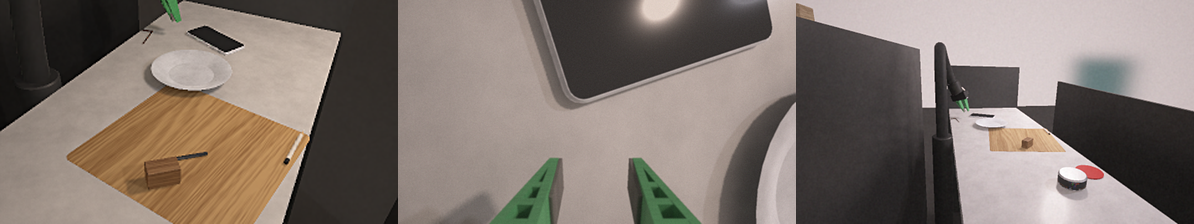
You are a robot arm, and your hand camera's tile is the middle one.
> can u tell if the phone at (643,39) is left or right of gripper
right
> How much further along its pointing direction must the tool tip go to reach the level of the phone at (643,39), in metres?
about 0.062 m
